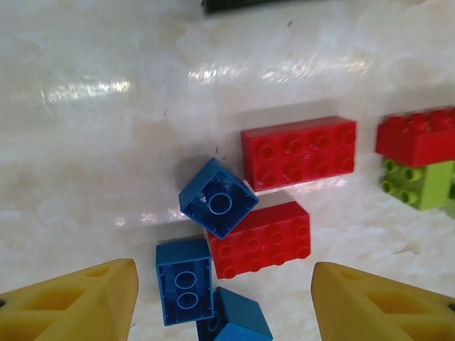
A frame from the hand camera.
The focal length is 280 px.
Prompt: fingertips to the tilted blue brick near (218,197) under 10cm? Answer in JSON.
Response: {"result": true}

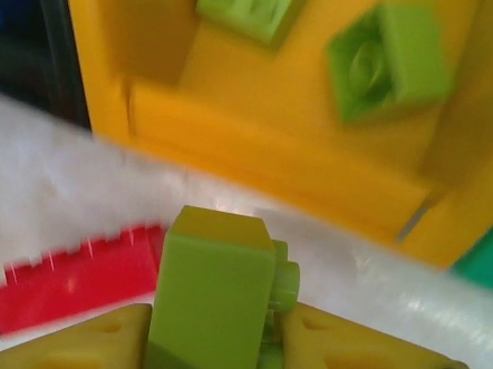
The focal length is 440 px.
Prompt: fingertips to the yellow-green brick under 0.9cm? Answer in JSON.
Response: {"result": false}

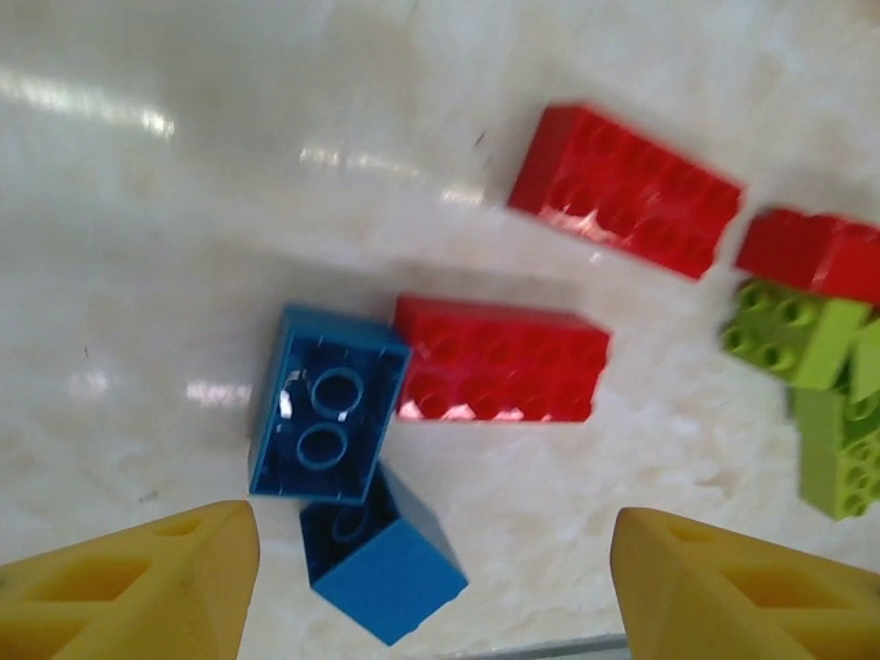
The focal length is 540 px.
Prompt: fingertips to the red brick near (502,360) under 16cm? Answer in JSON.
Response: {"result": true}

